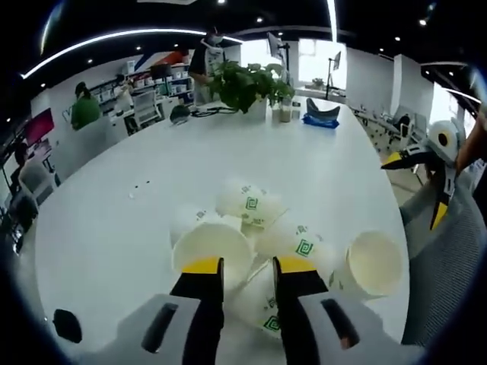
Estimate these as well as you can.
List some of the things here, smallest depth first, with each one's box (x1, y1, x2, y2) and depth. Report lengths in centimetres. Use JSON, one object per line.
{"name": "white paper cup", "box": [225, 261, 281, 338], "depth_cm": 10.9}
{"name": "white paper cup", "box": [173, 218, 254, 292], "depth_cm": 12.4}
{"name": "white paper cup", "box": [255, 211, 338, 283], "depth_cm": 16.6}
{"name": "white paper cup", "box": [170, 205, 241, 248], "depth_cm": 18.4}
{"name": "white paper cup", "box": [216, 179, 287, 228], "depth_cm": 21.8}
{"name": "green potted plant", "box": [208, 61, 294, 114], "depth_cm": 58.5}
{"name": "blue plastic packet", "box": [302, 113, 339, 129], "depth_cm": 68.3}
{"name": "black cable", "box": [191, 106, 238, 118], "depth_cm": 92.8}
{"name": "computer monitor", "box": [150, 64, 172, 80], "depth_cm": 269.3}
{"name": "green potted plant", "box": [312, 78, 324, 90], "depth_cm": 322.5}

